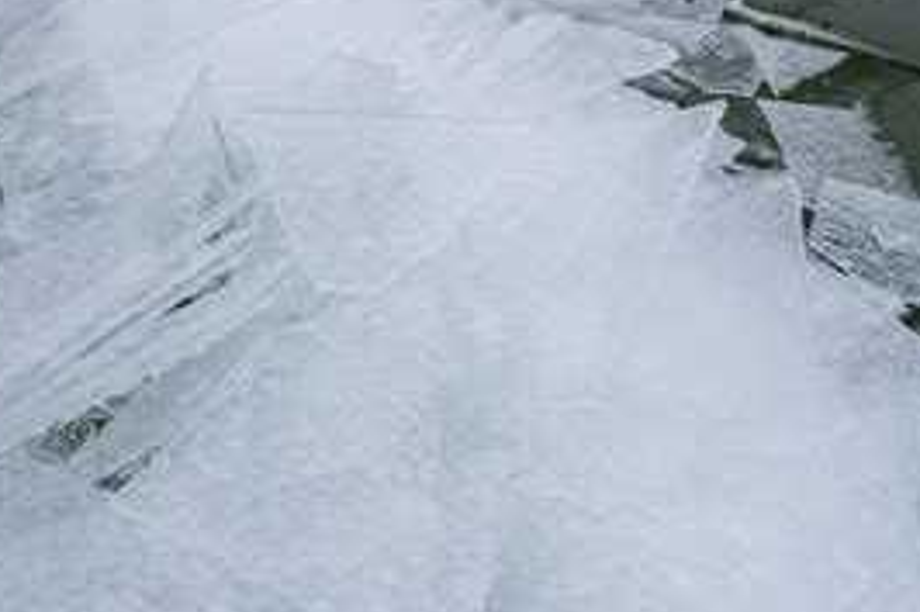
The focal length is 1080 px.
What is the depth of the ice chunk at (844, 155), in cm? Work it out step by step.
Endpoints: (759, 101), (911, 194)
True span: about 27.8 cm
Span in pixels = sqrt((911 - 759)^2 + (194 - 101)^2) = 178 px
Distance from the camera = focal length * true span / span in pixels = 1080 * 27.8 / 178 = 168.7 cm
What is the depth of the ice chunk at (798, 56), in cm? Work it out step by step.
Endpoints: (736, 29), (845, 58)
True span: about 20.9 cm
Span in pixels = sqrt((845 - 736)^2 + (58 - 29)^2) = 113 px
Distance from the camera = focal length * true span / span in pixels = 1080 * 20.9 / 113 = 199.8 cm
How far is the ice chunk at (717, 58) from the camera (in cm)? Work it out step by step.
Endpoints: (671, 70), (761, 70)
True span: about 16.3 cm
Span in pixels = 761 - 671 = 90 px
Distance from the camera = focal length * true span / span in pixels = 1080 * 16.3 / 90 = 195.6 cm
